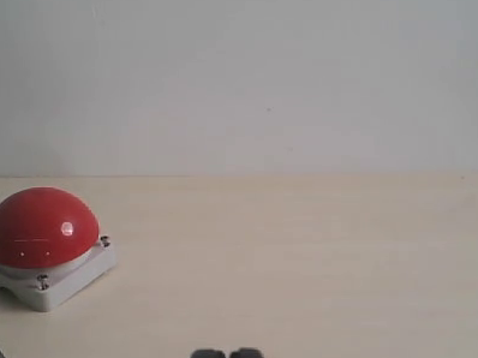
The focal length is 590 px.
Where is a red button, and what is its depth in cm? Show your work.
Position in the image: (40, 227)
Endpoints: (40, 188), (40, 267)
Size in the image = 267 − 188 = 79 px
Actual size ≈ 6.2 cm
Distance = focal length × actual size / size in the image = 590 × 6.2 / 79 = 46.3 cm
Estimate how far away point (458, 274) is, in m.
0.498
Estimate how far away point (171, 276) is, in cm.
49.6
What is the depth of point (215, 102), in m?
0.636
